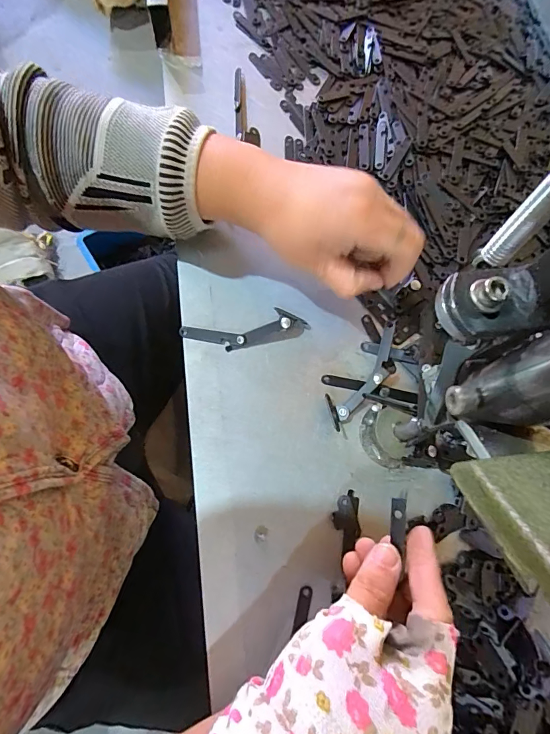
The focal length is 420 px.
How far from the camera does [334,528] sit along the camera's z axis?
292 mm

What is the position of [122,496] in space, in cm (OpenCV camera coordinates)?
(-14.2, 12.1, 38.8)

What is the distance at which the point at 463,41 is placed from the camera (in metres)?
0.416

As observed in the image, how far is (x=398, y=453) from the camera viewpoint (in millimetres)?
302

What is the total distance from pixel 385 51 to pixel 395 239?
0.922 feet

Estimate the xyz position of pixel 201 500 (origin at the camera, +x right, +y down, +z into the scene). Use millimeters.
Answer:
(-52, 95, 294)

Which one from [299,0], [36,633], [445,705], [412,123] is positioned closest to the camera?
[445,705]

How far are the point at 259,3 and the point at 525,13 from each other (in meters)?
0.276

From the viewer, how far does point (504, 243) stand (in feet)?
0.544

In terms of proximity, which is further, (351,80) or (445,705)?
(351,80)

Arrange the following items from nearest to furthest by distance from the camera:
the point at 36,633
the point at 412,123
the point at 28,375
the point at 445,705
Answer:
the point at 445,705 → the point at 36,633 → the point at 28,375 → the point at 412,123

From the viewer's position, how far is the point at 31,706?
0.244m

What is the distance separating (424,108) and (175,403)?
1.523 ft

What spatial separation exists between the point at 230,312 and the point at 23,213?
0.553ft

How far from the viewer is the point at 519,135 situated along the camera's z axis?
1.248 ft

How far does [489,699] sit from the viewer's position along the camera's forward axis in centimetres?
25.8

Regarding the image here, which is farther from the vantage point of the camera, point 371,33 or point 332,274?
point 371,33

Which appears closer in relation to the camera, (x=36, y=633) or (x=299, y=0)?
(x=36, y=633)

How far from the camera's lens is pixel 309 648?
0.642 feet

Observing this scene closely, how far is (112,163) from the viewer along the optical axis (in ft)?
0.912

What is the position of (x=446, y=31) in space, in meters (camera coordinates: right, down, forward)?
(0.174, -0.340, 0.421)

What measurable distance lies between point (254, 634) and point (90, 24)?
1936 mm

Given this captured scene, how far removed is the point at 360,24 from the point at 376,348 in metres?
0.342
